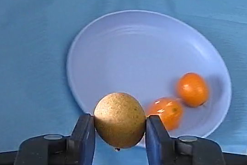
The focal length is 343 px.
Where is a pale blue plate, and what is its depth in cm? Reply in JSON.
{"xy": [131, 49], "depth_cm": 42.4}
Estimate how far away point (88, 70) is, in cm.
38.6
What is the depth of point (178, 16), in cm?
49.3
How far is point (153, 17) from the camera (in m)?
0.448
